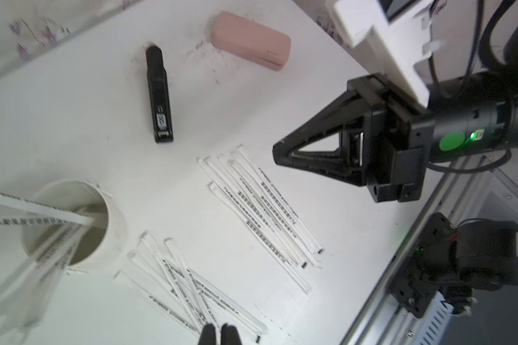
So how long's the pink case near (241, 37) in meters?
0.164
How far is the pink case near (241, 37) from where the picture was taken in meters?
0.506
